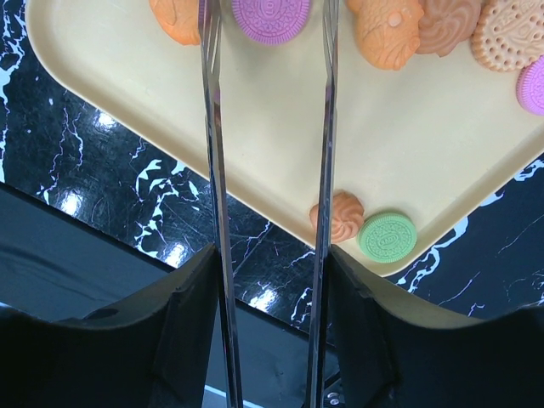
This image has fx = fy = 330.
how far ahead of the gripper tips is the tray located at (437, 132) along its axis
Tell me briefly.

I'd say 0.105m.

so is the tray left of the tool tip or what
(Y/N)

N

